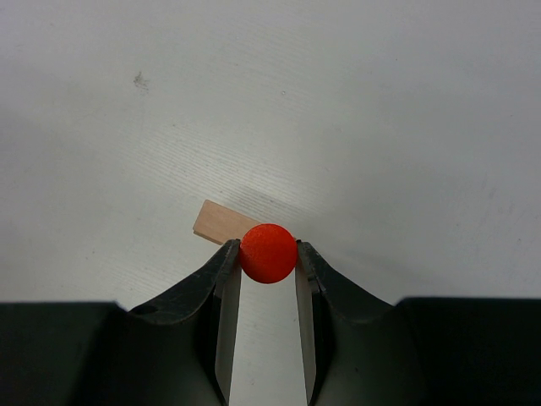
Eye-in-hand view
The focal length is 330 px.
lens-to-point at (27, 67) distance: 0.33 m
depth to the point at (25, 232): 0.32 m
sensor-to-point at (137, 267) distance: 0.31 m
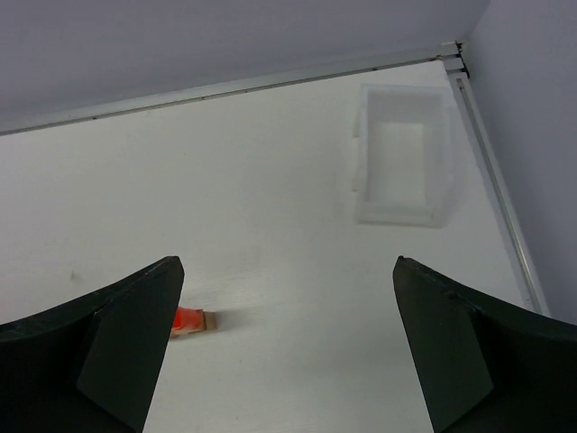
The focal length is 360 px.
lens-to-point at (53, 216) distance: 0.54 m
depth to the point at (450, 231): 0.50 m
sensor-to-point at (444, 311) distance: 0.10 m
